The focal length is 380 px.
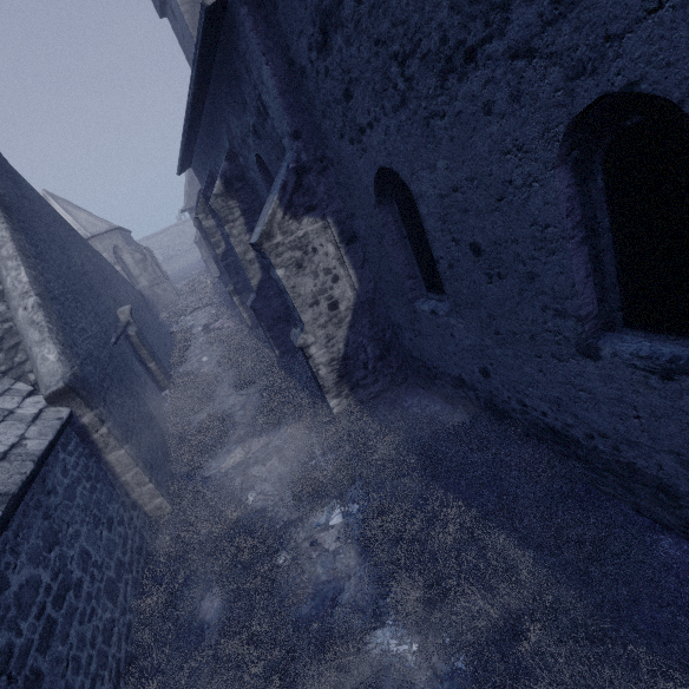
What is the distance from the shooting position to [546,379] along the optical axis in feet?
14.1

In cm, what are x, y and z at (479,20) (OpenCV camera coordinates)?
(102, -245, 280)

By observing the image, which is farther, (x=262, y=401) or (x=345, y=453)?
(x=262, y=401)

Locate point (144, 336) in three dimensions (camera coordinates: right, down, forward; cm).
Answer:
(-728, -29, 1365)

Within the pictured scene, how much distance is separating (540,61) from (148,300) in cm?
3477

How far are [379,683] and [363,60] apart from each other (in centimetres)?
644

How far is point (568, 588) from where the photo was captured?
3.55m

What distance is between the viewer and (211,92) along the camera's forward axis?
8338 millimetres

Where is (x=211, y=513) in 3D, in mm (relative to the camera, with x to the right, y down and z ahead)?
(-2278, 2894, 6532)

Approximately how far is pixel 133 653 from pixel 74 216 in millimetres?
33737

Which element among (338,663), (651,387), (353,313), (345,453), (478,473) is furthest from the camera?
(353,313)

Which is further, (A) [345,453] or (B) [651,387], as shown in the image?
(A) [345,453]

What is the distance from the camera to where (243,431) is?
9.11 metres

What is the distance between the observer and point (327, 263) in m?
6.61

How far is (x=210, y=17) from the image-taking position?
5433mm

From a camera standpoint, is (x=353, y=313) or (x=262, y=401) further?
(x=262, y=401)

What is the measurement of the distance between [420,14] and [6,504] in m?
6.07

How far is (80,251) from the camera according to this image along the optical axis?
41.5ft

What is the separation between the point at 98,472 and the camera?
246 inches

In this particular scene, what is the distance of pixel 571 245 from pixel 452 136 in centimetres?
153

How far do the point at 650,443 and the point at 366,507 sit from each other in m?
3.40

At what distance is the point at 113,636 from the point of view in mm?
4565

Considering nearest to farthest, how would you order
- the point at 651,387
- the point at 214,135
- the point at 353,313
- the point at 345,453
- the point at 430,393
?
the point at 651,387, the point at 345,453, the point at 353,313, the point at 430,393, the point at 214,135
